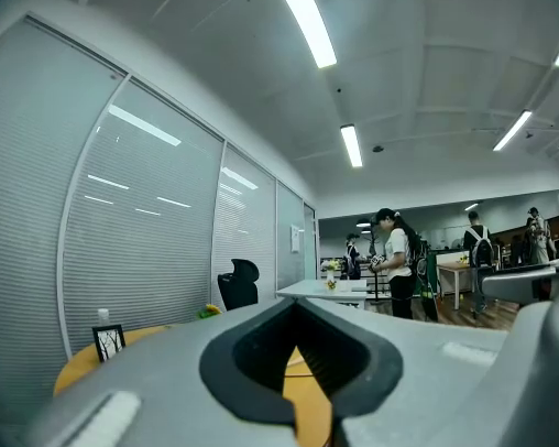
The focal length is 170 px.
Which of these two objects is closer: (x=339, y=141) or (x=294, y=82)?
(x=294, y=82)

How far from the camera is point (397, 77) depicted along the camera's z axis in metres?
1.618

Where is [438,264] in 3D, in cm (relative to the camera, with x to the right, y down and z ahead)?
(310.5, 85.9, 241.0)

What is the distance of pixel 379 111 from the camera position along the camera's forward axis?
2338 mm

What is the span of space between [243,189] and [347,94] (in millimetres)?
2283

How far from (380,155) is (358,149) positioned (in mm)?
1739

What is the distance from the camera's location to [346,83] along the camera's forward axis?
1.927 meters

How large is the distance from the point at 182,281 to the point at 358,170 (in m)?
4.156

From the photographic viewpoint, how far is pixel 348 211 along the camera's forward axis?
3.811 metres

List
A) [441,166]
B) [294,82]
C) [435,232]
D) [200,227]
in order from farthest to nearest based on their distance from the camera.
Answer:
[435,232] > [441,166] > [294,82] > [200,227]

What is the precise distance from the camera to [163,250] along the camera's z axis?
1012 millimetres

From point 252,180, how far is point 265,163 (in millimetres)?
456

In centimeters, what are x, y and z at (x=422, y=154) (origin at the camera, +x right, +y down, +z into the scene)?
(339.4, -163.6, 297.2)

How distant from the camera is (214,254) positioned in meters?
1.374

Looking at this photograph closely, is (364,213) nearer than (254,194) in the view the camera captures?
No

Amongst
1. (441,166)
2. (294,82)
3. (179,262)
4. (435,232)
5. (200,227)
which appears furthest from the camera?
(435,232)

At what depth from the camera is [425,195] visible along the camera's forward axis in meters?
2.909

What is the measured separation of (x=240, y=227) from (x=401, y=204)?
11.524ft

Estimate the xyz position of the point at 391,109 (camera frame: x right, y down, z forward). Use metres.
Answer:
(1.989, -2.057, 2.225)

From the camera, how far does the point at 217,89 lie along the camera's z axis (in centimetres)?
148.9

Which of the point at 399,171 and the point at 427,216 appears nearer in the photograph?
the point at 399,171

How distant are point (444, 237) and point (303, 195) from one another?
14.587 ft

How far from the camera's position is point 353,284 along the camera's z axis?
1.826m
